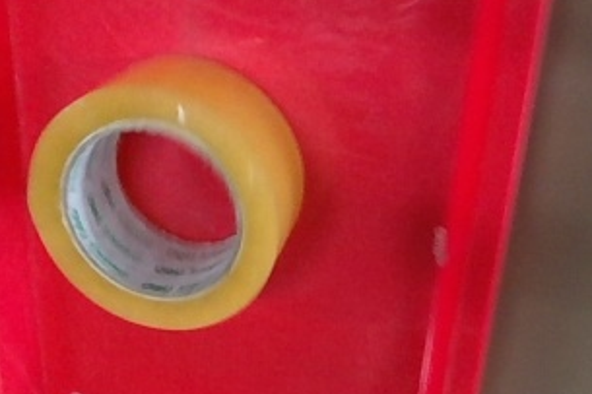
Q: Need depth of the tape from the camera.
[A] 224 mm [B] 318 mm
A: [B] 318 mm
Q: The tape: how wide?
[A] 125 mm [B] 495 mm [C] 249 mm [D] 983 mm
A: [A] 125 mm
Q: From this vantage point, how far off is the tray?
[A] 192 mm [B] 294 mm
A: [B] 294 mm
